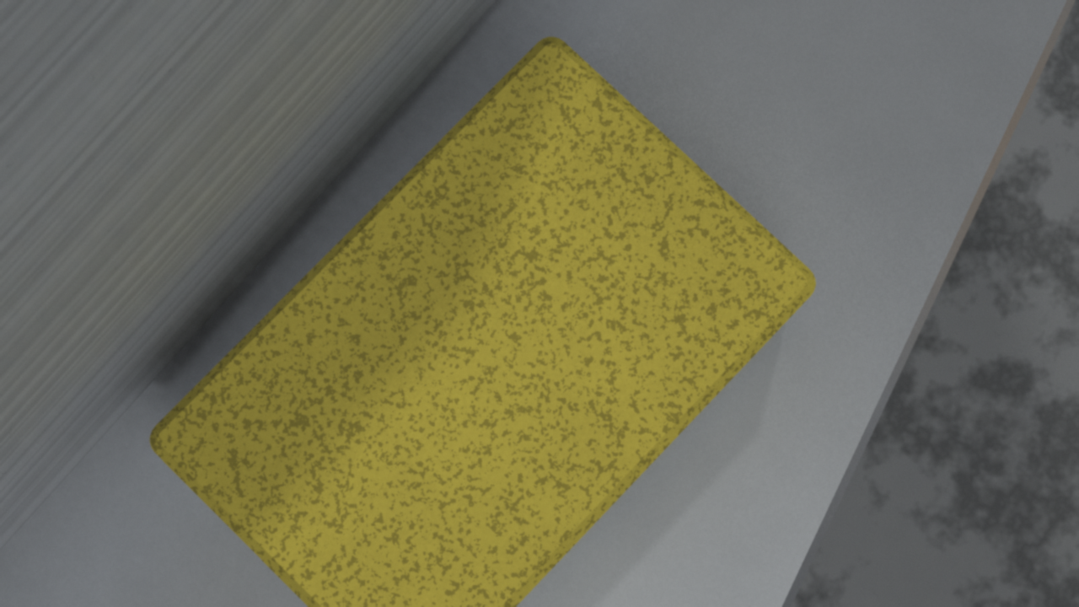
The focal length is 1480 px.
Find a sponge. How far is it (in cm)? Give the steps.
Pixel: (485, 353)
Edges: (277, 575), (690, 158)
Apparent size = √((690 - 277)² + (575 - 158)²) = 587 px
Physical size ≈ 10.8 cm
Depth = focal length · physical size / apparent size = 1480 · 10.8 / 587 = 27.2 cm
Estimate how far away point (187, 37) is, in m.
0.202
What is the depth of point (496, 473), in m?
0.271
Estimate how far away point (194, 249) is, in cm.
26.8
